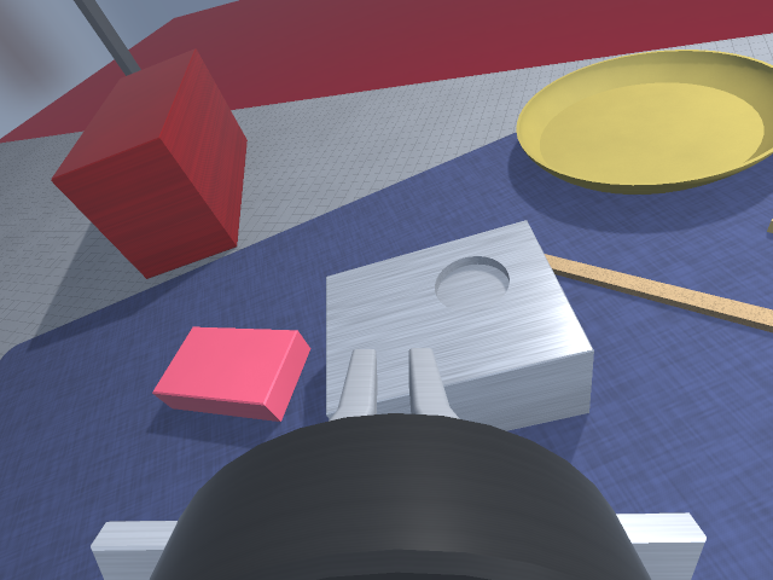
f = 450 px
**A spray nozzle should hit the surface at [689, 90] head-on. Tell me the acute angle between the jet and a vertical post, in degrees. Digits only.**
1

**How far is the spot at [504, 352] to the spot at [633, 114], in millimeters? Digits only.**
236

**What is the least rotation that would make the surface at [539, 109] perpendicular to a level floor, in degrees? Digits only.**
38

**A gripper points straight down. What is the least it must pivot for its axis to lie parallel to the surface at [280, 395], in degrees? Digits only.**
0

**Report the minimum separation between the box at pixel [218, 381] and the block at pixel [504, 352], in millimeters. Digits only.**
27

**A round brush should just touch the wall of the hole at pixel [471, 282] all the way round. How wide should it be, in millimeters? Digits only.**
32

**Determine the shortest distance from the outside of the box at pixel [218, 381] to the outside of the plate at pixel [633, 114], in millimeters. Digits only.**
174

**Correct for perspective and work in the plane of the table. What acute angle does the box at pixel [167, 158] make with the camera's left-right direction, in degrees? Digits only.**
80

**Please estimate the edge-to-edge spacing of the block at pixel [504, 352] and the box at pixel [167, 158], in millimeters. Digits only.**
145

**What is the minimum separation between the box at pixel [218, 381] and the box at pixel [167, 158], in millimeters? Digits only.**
92

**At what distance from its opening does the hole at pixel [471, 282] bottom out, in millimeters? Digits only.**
5

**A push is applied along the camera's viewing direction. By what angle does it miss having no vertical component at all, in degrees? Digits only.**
45

